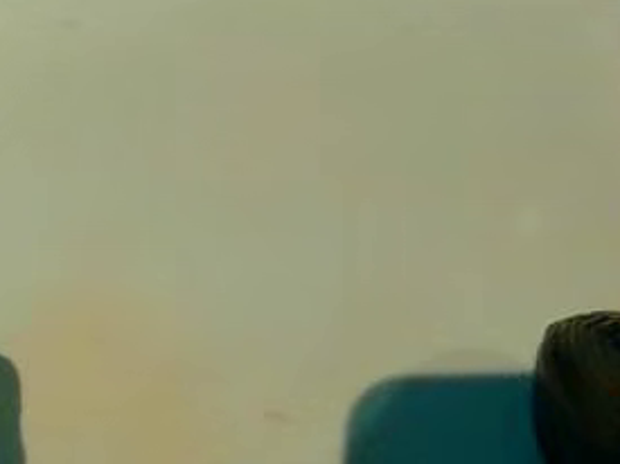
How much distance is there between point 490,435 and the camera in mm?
106

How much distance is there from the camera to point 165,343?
0.115m

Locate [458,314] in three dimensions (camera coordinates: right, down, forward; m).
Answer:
(0.018, 0.010, 0.117)

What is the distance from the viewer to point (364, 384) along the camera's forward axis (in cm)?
11.1

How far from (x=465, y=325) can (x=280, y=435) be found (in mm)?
27

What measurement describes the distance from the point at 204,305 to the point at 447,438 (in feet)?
0.115

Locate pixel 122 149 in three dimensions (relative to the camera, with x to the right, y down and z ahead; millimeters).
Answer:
(-29, -13, 136)

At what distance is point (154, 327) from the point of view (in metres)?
0.116

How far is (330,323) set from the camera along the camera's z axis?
0.382ft

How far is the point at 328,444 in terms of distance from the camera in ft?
0.345

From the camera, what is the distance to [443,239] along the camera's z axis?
12.4 cm

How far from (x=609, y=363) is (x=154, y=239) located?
0.062 m

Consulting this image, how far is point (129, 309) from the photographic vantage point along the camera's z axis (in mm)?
118

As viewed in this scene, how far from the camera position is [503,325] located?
11.6 cm

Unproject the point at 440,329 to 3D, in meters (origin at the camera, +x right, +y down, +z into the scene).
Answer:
(0.016, 0.012, 0.115)
